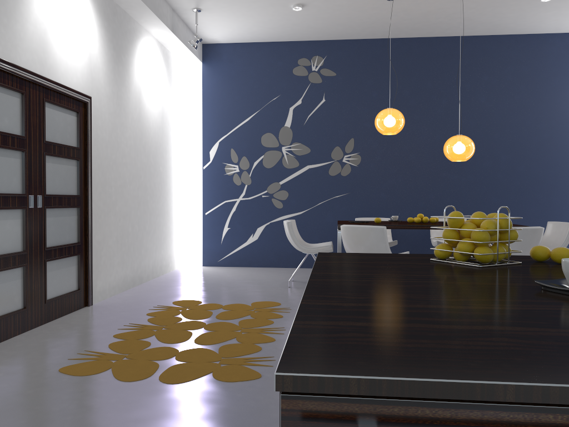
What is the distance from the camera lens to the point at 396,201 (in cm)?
747

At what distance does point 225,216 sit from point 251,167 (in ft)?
2.82

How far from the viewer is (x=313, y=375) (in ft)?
1.75

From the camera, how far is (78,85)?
181 inches

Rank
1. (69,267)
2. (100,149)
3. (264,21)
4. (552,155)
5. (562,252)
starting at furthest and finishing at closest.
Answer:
(552,155) → (264,21) → (100,149) → (69,267) → (562,252)

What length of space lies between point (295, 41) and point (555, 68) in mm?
3847

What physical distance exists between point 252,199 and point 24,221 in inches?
163

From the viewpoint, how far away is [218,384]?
2.80 metres

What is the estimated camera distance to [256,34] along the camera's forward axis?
7.30 metres

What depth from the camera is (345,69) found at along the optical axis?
7506mm

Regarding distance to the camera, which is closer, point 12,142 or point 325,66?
point 12,142

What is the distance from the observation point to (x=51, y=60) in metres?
4.18

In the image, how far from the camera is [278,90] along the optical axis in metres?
7.62

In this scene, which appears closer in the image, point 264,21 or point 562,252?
point 562,252

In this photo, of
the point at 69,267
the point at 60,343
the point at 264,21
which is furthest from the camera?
the point at 264,21

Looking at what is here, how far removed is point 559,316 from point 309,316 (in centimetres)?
41

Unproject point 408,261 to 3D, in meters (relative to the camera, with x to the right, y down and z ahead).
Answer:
(0.39, 0.15, 1.54)

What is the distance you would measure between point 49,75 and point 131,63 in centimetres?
178

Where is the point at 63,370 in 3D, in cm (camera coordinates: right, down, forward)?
(-135, 96, 301)

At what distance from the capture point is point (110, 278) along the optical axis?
5.29 meters

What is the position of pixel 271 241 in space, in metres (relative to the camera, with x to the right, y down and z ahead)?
(-0.20, 0.43, 7.69)

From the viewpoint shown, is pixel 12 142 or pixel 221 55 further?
pixel 221 55

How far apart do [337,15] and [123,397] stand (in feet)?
18.2
